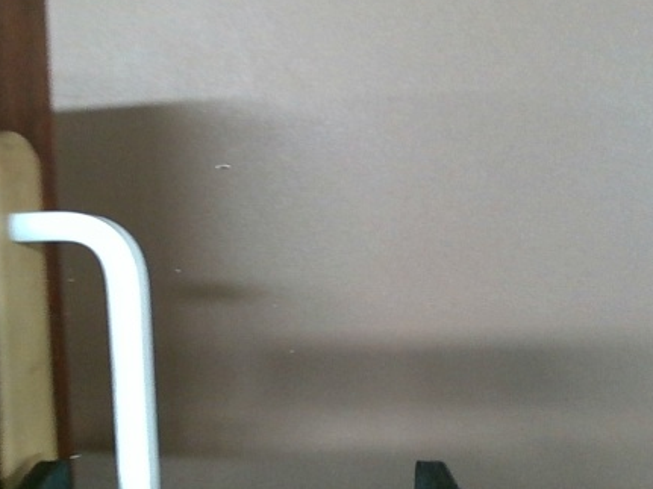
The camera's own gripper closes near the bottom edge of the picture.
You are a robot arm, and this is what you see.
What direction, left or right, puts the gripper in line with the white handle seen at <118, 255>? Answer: Left, I think.
